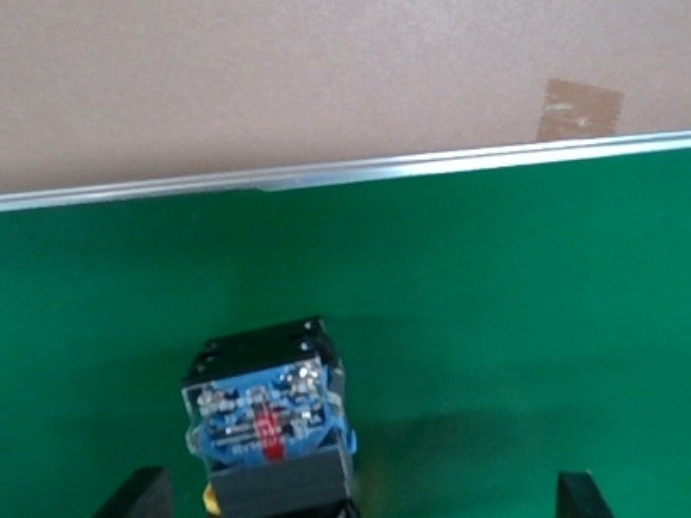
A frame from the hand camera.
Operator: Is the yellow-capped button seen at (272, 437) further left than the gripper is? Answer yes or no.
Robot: yes
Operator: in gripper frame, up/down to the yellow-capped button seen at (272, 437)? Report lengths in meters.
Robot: up by 0.019
